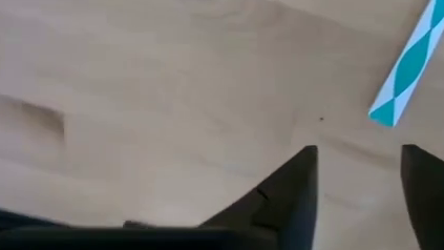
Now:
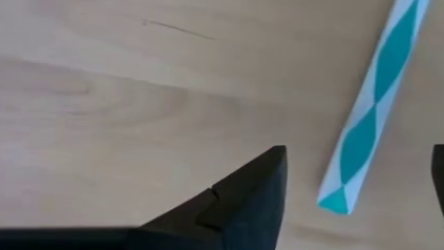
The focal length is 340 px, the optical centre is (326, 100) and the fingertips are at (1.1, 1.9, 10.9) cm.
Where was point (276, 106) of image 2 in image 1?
[352, 28]
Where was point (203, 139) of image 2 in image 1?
[289, 51]
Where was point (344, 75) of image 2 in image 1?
[408, 6]
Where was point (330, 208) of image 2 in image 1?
[378, 120]
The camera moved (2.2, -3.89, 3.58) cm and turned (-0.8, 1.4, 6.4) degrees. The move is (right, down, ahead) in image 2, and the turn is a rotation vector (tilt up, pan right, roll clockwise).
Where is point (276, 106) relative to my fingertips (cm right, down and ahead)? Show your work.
Same point in image 1: (352, 28)
Lens distortion: small
Without the rotation = (352, 28) rotated by (0.8, -1.4, -6.4) degrees = (335, 21)
Shift in y = 21 - 106 = -85 px
Pixels from centre = 21 - 100 = -79 px
Depth = (focal length * move down - pixels from centre * move ahead) / shift = (340 * (-3.89) - (-79) * 3.58) / (-85) = (-1322.6 - (-282.82)) / (-85) = -1039.78 / (-85) = 12.2 cm
Right of the camera = (x - centre x) * depth / focal length = (276 - 326) * 12.2 / 340 = -1.8 cm
Down from the camera = (y - centre y) * depth / focal length = (106 - 100) * 12.2 / 340 = 0.2 cm
From the fingertips = (right, down, depth) - fingertips = (-1.8, 0.2, 12.2) - (1.1, 1.9, 10.9) = (-2.9, -1.7, 1.3) cm
Between the fingers? no
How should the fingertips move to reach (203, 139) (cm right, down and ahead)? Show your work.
Same point in image 1: (289, 51)
Lens distortion: small
Without the rotation = (289, 51) rotated by (0.8, -1.4, -6.4) degrees = (275, 51)
Shift in y = 51 - 139 = -88 px
Pixels from centre = 51 - 100 = -49 px
Depth = (focal length * move down - pixels from centre * move ahead) / shift = (340 * (-3.89) - (-49) * 3.58) / (-88) = (-1322.6 - (-175.42)) / (-88) = -1147.18 / (-88) = 13.0 cm
Right of the camera = (x - centre x) * depth / focal length = (203 - 326) * 13.0 / 340 = -4.7 cm
Down from the camera = (y - centre y) * depth / focal length = (139 - 100) * 13.0 / 340 = 1.5 cm
From the fingertips = (right, down, depth) - fingertips = (-4.7, 1.5, 13.0) - (1.1, 1.9, 10.9) = (-5.8, -0.4, 2.1) cm
Between the fingers? no
